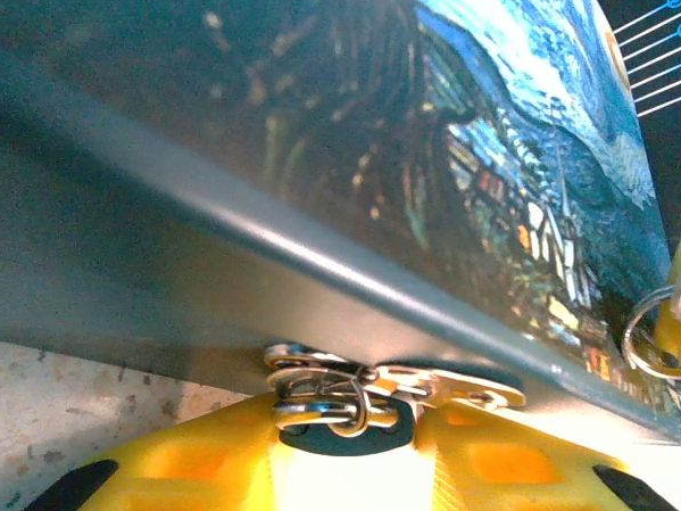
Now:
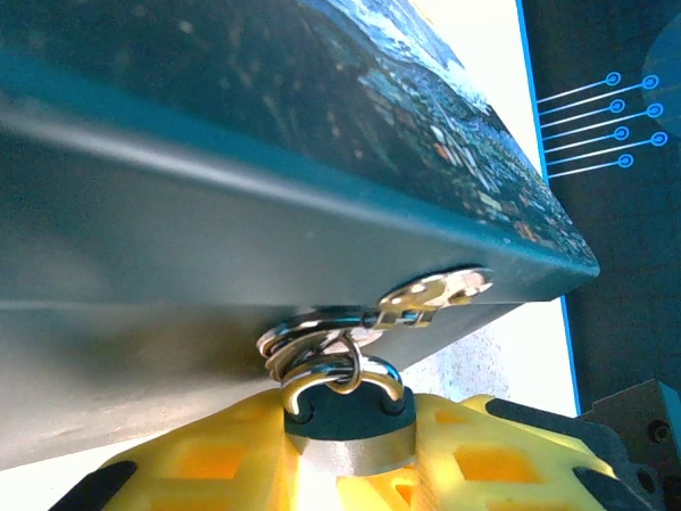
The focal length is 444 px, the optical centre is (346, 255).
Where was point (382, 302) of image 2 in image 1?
moved
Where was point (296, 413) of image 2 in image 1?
moved
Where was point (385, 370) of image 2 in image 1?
moved
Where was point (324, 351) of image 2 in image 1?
moved
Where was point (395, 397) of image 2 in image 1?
moved
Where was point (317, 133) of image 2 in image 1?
moved
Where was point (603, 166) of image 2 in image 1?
[679, 100]
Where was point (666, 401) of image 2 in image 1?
out of view
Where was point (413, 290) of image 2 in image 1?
moved
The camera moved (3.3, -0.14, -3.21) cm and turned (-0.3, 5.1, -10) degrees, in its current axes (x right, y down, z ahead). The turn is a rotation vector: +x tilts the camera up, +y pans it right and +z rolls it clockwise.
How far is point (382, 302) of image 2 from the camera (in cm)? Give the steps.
In image 1: it moved, so can't triangulate
Depth by eye ~ 6.4 cm
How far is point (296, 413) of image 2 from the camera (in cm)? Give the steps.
In image 1: it moved, so can't triangulate
Depth by eye ~ 7.2 cm
